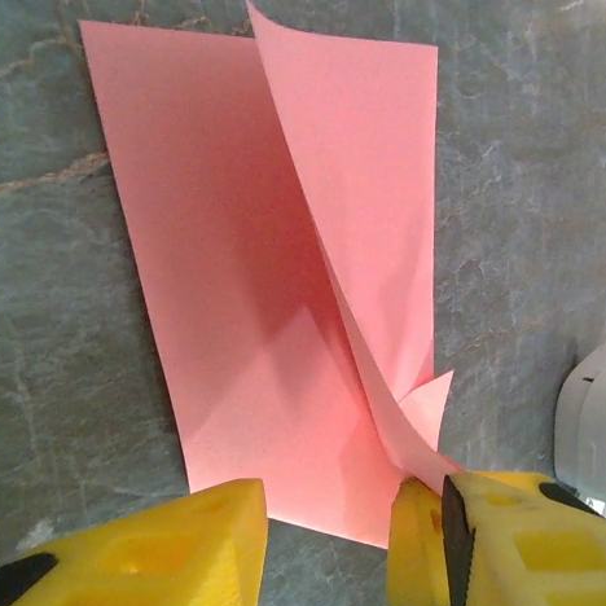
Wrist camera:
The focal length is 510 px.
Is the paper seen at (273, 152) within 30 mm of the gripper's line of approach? Nope
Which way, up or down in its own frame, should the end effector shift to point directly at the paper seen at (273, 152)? Up
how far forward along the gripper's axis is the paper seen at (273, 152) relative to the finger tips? 54 mm
